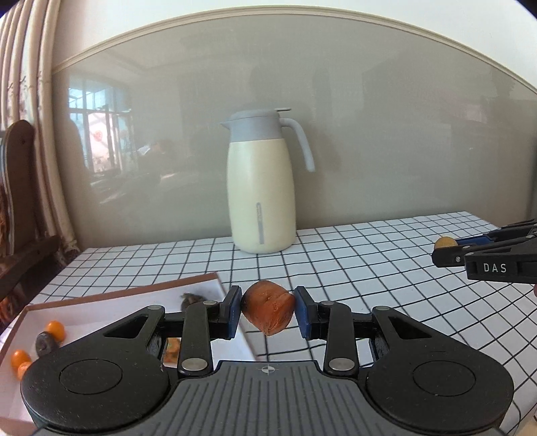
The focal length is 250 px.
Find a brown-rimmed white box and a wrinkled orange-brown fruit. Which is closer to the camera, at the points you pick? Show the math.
Brown-rimmed white box: pixel (135, 292), depth ≈ 30.9 cm
Wrinkled orange-brown fruit: pixel (269, 322), depth ≈ 12.8 cm
Compare the depths: 12.8 < 30.9
Closer: wrinkled orange-brown fruit
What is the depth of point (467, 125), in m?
0.553
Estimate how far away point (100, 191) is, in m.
0.557
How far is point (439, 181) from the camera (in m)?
0.609
